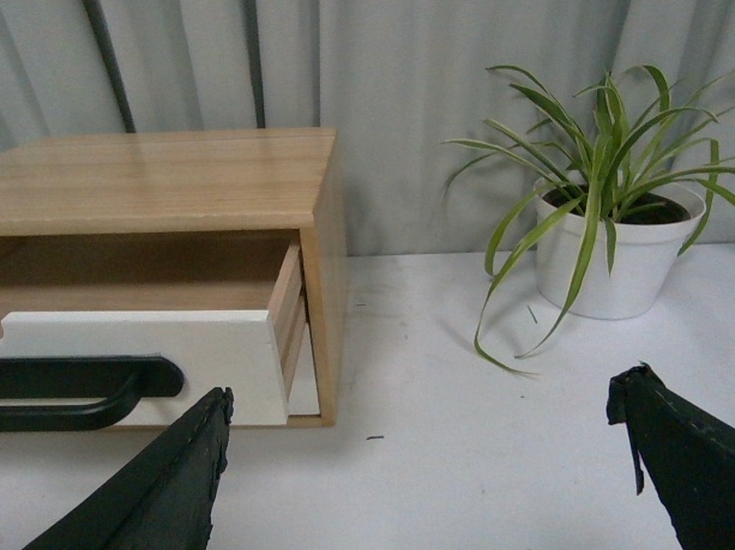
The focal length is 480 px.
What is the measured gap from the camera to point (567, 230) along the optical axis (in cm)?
52.2

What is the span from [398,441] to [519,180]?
0.402m

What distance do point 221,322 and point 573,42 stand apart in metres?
0.535

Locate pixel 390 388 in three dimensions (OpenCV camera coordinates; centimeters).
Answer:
(2.3, 11.5, 47.8)

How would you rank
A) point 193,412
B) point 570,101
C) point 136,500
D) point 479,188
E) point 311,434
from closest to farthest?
1. point 136,500
2. point 193,412
3. point 311,434
4. point 570,101
5. point 479,188

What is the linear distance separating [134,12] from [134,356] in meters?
0.455

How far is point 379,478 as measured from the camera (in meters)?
0.386

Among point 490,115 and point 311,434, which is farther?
point 490,115

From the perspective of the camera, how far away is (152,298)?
386mm

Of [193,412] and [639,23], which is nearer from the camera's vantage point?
[193,412]

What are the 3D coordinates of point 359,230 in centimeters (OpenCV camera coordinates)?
(-1.2, -6.4, 69.8)

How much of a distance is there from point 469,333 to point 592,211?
18.6cm

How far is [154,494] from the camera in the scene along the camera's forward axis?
7.0 centimetres

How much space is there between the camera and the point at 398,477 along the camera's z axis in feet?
1.268

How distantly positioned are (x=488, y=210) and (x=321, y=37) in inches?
12.42

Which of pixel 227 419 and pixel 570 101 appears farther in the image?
pixel 570 101

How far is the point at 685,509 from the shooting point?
0.270ft

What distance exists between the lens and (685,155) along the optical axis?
58.6 cm

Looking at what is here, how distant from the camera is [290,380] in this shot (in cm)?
29.6

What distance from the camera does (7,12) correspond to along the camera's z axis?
519mm

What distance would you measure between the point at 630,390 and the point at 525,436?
35.4 centimetres

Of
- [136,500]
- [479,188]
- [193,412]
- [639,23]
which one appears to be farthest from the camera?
[479,188]

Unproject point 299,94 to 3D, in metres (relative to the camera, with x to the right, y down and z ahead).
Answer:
(-0.083, -0.220, 0.581)
